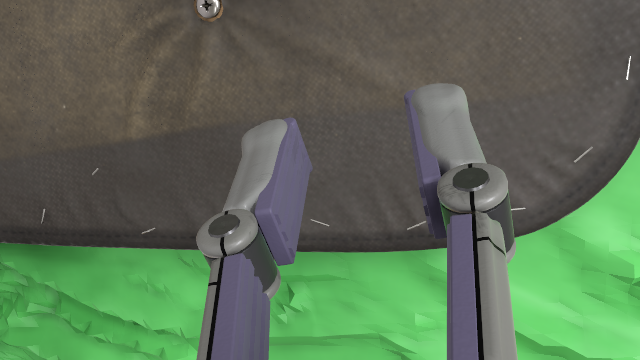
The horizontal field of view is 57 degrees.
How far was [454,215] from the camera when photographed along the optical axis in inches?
3.80

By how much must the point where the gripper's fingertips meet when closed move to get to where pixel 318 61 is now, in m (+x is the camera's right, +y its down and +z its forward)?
(-0.008, -0.057, 0.166)

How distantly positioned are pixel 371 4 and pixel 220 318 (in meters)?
0.22

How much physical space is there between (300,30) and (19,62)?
0.16 metres

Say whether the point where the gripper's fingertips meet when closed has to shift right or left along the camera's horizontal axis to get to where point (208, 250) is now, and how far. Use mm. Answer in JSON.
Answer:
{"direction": "left", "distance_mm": 28}

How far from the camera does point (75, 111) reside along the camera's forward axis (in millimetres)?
330

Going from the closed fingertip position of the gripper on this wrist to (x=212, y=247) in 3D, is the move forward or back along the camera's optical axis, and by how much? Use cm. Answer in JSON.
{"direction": "back", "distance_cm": 2.3}

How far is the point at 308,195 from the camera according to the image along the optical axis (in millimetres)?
314

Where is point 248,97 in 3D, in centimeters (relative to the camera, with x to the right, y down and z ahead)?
(-3.7, -4.3, 30.7)

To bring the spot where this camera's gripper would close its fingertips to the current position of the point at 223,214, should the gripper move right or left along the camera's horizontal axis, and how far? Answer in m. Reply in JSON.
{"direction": "left", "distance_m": 0.026}

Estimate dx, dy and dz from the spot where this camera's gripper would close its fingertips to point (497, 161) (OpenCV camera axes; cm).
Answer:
(7.9, -0.7, 16.0)

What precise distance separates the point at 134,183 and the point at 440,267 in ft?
0.63

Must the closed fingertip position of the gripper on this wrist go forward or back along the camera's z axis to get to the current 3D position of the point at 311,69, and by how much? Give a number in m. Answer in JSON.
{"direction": "forward", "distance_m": 0.168}

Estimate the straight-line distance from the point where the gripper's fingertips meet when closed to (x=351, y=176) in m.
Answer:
0.18

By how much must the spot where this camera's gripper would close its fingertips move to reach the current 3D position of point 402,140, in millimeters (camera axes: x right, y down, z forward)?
(34, -17, 167)

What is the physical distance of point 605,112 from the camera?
273 millimetres

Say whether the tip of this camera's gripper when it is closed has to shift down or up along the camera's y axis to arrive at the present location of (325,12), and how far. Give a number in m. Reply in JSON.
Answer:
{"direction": "up", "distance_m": 0.080}

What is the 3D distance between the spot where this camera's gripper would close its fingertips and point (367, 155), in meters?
0.17

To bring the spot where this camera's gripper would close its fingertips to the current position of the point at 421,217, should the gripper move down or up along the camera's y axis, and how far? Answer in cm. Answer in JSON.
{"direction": "down", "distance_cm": 2.2}

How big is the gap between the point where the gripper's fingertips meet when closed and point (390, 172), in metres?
0.17
